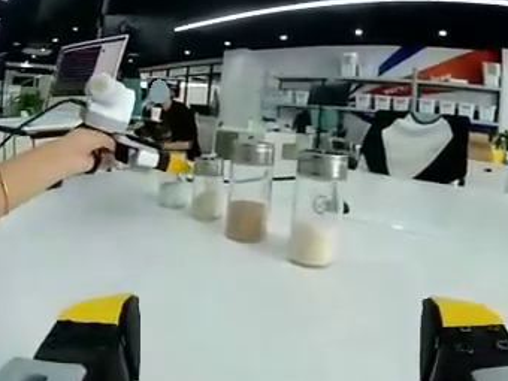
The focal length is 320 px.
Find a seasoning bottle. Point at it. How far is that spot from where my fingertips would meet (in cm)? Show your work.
Where the fingertips would meet: pixel (304, 288), depth: about 12.8 cm
Seasoning bottle: pixel (321, 171), depth: about 31.4 cm
Ahead = object depth - fingertip depth = 31.4 - 12.8 = 18.6 cm
Right of the fingertips: about 3.2 cm
Down from the fingertips: about -4.4 cm
Total distance = sqrt(ahead^2 + right^2 + down^2) = sqrt(18.6^2 + 3.2^2 + (-4.4)^2) = 19.4 cm
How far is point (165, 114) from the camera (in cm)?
208.4
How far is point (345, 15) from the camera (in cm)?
484.6
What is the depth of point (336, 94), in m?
3.98
